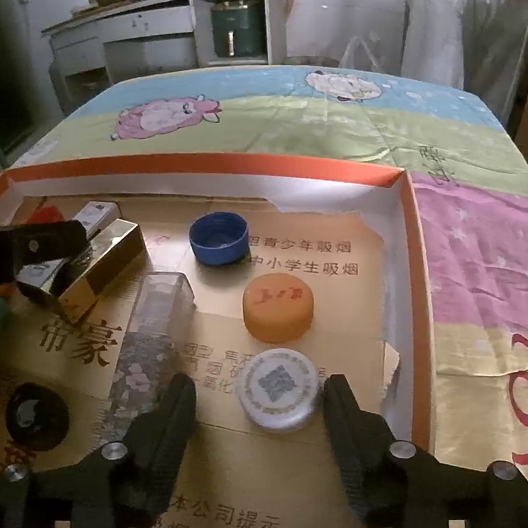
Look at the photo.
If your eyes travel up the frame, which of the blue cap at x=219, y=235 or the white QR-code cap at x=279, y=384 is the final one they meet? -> The blue cap
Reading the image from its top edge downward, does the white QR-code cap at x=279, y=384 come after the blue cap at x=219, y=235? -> Yes
